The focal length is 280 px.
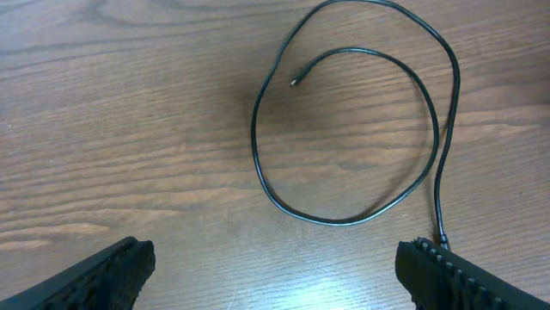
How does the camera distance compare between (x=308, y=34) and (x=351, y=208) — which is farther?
(x=308, y=34)

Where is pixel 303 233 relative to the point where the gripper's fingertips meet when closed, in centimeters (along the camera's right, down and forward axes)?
(2.7, 4.2, 17.6)

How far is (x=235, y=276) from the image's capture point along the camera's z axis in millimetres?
267

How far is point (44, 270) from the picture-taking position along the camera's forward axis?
0.901 feet

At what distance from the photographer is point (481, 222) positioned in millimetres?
267

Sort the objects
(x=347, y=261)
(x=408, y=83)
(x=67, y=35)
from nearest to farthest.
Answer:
(x=347, y=261) < (x=408, y=83) < (x=67, y=35)

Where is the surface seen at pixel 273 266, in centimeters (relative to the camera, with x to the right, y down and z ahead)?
(-0.3, 10.6, 26.7)

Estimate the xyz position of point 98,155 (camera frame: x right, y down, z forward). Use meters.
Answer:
(-0.190, 0.000, 0.294)

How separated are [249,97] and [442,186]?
21.5 cm

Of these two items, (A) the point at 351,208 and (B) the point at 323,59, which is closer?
(A) the point at 351,208

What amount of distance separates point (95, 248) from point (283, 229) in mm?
189

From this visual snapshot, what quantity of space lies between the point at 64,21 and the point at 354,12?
0.338 m

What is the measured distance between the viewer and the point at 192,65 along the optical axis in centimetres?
30.8

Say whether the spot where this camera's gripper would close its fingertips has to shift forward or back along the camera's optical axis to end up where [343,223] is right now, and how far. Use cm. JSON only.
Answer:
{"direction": "forward", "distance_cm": 17.5}

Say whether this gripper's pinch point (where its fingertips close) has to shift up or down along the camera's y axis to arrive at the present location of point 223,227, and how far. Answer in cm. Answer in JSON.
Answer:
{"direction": "down", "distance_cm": 3.7}

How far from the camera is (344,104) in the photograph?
0.293 m

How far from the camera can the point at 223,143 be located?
29.1 centimetres

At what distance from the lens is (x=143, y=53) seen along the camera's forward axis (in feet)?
1.028

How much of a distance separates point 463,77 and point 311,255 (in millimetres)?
245

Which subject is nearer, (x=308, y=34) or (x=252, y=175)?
(x=252, y=175)

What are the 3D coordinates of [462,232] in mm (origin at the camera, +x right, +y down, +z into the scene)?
(178, 73, 266)

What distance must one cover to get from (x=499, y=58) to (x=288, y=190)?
26.6 cm

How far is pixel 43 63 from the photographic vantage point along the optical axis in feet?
1.039

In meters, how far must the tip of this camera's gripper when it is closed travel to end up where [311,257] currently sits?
0.187

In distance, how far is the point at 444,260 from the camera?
0.076 metres

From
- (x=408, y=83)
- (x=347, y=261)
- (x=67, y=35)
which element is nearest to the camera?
(x=347, y=261)
